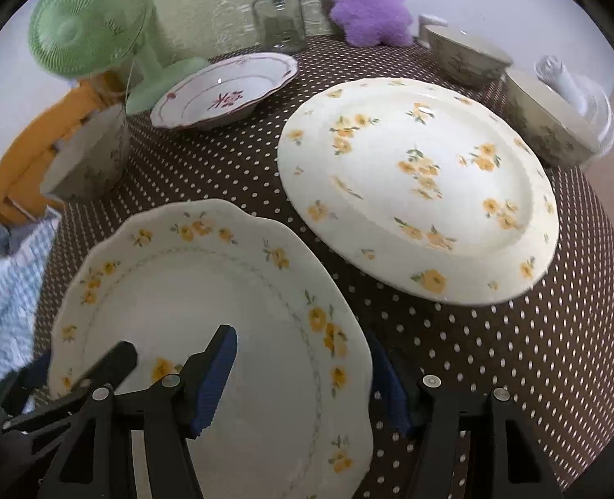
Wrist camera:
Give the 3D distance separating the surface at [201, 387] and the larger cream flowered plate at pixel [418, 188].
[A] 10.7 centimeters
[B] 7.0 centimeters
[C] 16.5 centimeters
[C]
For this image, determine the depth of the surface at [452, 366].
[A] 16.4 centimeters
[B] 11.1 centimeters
[B]
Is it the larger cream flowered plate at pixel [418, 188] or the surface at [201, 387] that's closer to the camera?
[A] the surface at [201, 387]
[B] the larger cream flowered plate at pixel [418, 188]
[A]
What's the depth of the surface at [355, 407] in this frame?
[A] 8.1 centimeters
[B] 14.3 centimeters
[A]
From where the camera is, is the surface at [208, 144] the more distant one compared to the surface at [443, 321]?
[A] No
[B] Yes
[B]
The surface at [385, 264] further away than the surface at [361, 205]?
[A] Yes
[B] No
[B]
